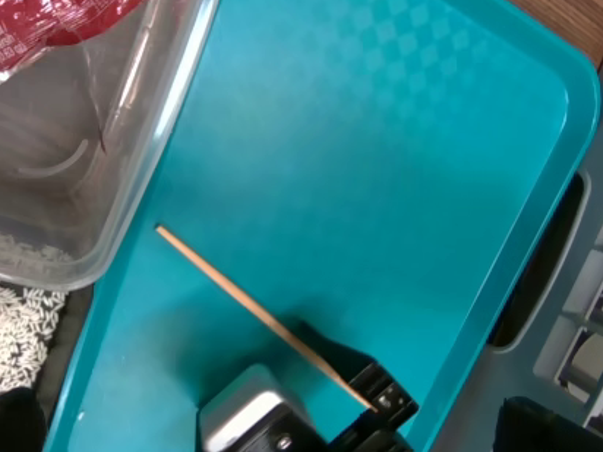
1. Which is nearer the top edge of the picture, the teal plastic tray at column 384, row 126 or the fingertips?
The teal plastic tray at column 384, row 126
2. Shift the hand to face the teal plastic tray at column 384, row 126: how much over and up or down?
Right by 3.0 inches, then up by 0.2 inches
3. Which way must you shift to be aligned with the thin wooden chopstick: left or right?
Left
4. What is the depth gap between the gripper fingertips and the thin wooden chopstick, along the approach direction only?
Roughly 7.7 inches
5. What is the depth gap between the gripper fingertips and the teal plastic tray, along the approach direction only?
Roughly 9.7 inches
